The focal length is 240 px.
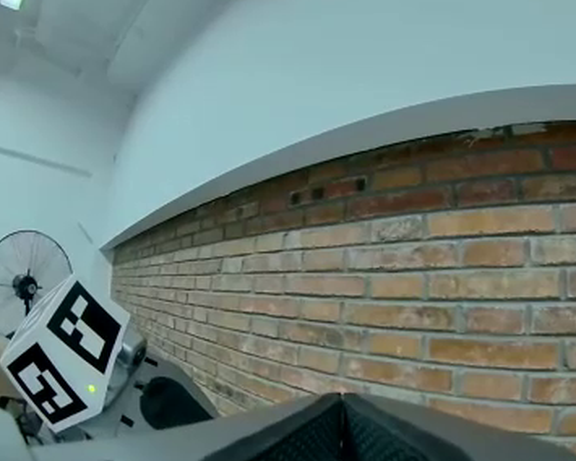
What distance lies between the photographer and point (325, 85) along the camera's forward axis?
0.466 meters

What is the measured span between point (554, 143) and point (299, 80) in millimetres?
530

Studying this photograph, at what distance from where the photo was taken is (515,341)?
0.838ft

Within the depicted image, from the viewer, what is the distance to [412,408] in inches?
2.77

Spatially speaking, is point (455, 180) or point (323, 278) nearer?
point (455, 180)

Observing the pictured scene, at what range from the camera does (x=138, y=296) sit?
4.614 feet

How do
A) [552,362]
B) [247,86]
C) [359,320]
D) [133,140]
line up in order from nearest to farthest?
[552,362]
[359,320]
[247,86]
[133,140]

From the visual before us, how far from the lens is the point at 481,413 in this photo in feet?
0.840

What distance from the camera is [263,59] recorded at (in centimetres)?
66.1

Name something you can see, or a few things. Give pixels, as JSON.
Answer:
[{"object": "fan", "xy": [21, 280]}]

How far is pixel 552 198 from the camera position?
0.260 metres

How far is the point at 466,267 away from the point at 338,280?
0.262 meters

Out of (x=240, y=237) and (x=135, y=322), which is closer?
(x=240, y=237)

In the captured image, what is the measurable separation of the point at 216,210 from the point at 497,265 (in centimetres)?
86.3

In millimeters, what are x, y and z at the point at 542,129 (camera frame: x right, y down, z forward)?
(440, -208, 284)

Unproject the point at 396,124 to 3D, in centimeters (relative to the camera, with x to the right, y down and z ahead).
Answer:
(18.0, -19.1, 38.7)

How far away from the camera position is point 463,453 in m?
0.039

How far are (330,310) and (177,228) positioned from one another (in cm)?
88.4
